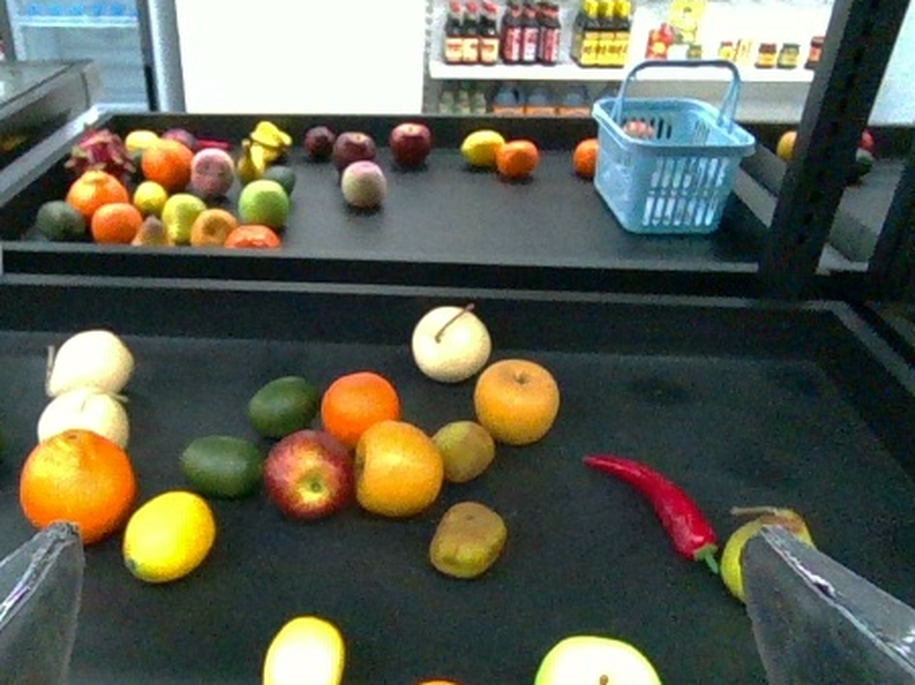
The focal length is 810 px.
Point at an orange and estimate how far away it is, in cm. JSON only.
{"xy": [78, 478], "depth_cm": 67.8}
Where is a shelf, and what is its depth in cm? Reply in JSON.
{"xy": [625, 375], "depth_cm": 95.7}
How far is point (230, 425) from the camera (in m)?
0.87
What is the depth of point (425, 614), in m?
0.64
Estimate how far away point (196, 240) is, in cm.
127.1
